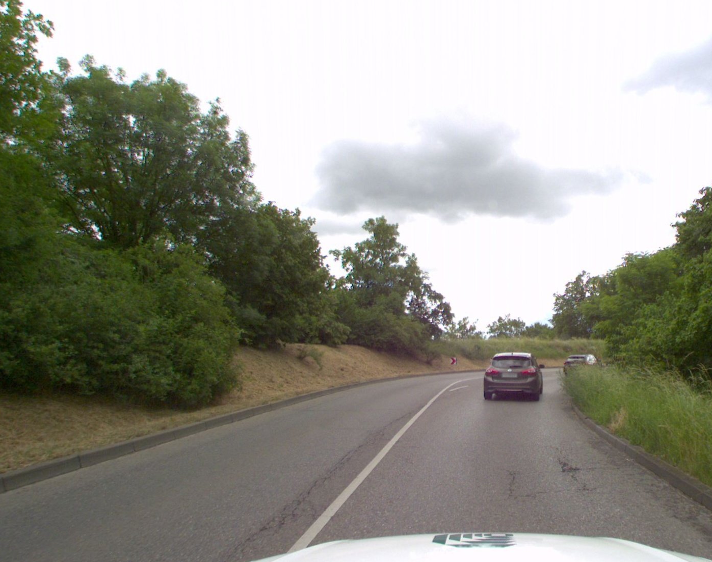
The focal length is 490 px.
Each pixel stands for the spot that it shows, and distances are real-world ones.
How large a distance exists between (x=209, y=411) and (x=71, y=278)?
4.45m

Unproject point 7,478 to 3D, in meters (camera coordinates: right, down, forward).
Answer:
(-3.64, 2.15, 6.08)

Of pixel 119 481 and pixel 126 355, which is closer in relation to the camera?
pixel 119 481

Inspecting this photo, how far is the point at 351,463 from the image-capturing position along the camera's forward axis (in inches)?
257

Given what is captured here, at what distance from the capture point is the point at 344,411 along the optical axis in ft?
40.3

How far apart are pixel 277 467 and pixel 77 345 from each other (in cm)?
589

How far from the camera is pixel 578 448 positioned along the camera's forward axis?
689cm

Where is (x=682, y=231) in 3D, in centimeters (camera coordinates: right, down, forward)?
(804, -129, 1102)

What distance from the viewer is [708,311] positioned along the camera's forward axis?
7.77 m

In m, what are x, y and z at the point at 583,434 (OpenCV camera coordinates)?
(4.10, 2.70, 8.02)

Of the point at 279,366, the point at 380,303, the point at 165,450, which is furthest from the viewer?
the point at 380,303

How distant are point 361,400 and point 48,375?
7.53 m

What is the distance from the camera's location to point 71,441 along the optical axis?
8.36 metres

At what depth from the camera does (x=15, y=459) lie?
678 cm

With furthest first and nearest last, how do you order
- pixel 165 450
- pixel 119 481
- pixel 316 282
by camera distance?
pixel 316 282 > pixel 165 450 > pixel 119 481

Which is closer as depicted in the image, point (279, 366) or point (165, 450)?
point (165, 450)

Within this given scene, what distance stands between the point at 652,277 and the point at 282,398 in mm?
12190

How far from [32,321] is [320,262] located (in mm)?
13732

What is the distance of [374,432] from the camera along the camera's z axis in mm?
9023

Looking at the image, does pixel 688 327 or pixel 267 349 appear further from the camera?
pixel 267 349

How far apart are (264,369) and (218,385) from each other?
18.9ft

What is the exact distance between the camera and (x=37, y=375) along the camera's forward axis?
10.1 m

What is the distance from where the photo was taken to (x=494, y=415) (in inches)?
432
